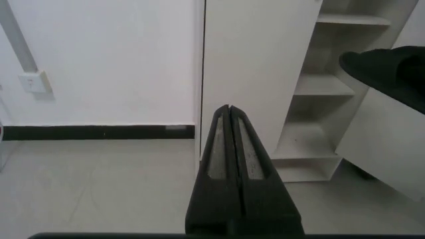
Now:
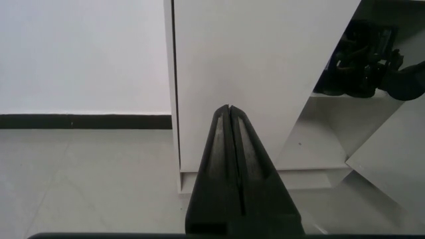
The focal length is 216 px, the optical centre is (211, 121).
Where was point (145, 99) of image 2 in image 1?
[167, 111]
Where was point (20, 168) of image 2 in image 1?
[64, 171]
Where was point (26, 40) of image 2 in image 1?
[83, 66]
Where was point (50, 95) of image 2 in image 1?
[91, 109]
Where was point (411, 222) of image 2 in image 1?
[396, 203]
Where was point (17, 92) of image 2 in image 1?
[67, 108]
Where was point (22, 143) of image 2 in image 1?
[64, 152]
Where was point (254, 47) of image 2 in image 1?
[254, 54]
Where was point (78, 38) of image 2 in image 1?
[122, 63]
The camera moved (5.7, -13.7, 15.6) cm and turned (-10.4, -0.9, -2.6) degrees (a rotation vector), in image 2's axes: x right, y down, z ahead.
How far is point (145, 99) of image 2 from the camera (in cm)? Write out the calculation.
In image 1: (167, 111)
Lens distortion: small
With the camera's turn undone = (167, 111) rotated by (10.4, 0.9, 2.6) degrees = (171, 69)
Parallax in y = 69 - 99 = -30 px
Pixels from centre = 69 - 121 = -52 px
Depth = (focal length * move down - pixels from centre * move ahead) / parallax = (216 * (-13.7) - (-52) * 15.6) / (-30) = (-2959.2 - (-811.2)) / (-30) = -2148 / (-30) = 71.6 cm
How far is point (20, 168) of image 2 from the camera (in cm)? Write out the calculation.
In image 1: (64, 171)
Lens distortion: small
With the camera's turn undone = (64, 171) rotated by (10.4, 0.9, 2.6) degrees = (71, 124)
Parallax in x = 71 - 20 = 51 px
Pixels from centre = 71 - 211 = -140 px
Depth = (focal length * move right - pixels from centre * move ahead) / parallax = (216 * 5.7 - (-140) * 15.6) / 51 = (1231.2 - (-2184)) / 51 = 3415.2 / 51 = 67.0 cm
